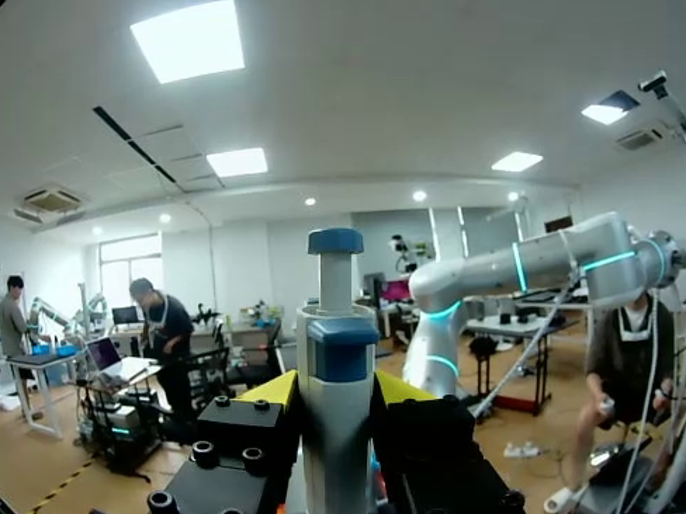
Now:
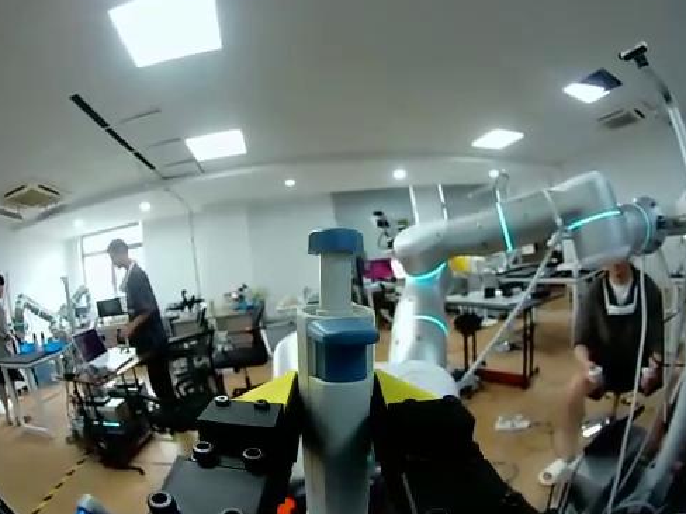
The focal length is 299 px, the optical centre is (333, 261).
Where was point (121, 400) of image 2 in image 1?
[132, 409]
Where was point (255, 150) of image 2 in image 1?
[276, 168]
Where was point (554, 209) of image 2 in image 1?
[569, 252]
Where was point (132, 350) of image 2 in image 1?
[146, 361]
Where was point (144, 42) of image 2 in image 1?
[166, 58]
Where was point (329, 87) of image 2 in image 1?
[351, 109]
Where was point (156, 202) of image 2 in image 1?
[177, 215]
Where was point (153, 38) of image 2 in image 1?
[176, 54]
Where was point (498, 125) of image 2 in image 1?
[516, 148]
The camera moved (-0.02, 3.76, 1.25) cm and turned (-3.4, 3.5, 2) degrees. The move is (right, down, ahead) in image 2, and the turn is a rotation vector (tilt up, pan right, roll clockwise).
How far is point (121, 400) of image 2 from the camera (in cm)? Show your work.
In image 1: (132, 409)
Lens distortion: too large to triangulate
Estimated depth ≈ 186.5 cm
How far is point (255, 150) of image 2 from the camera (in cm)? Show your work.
In image 1: (276, 168)
Lens distortion: too large to triangulate
Estimated depth ≈ 330.6 cm
